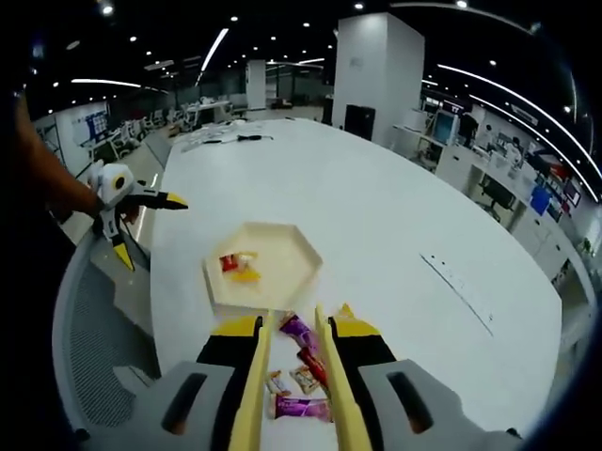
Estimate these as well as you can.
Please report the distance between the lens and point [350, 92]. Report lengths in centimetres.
244.1

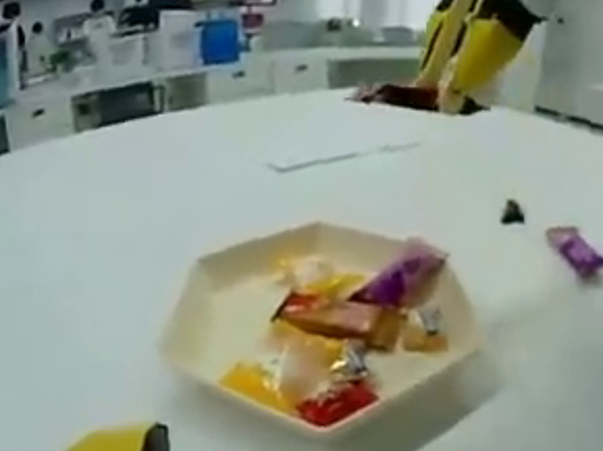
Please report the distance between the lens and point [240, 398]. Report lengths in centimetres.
22.6

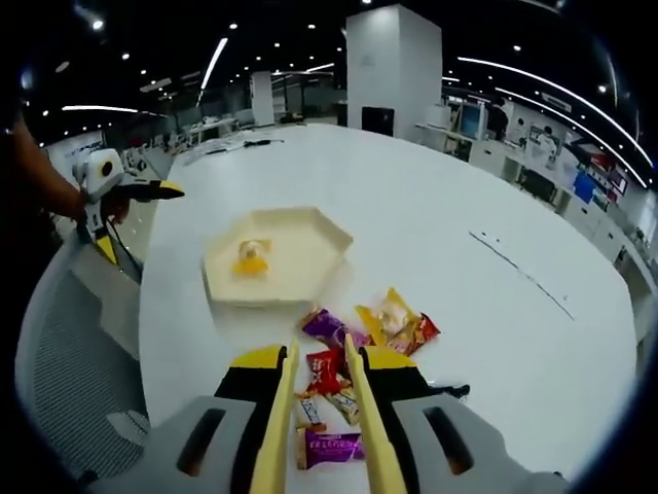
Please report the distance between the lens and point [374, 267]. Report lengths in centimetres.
30.1

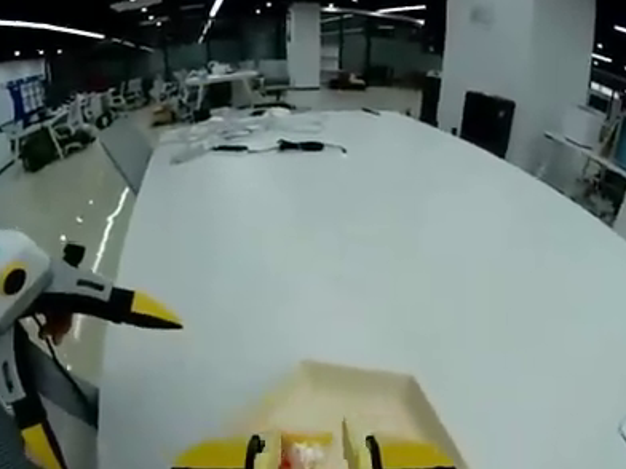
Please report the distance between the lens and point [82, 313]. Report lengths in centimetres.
24.1

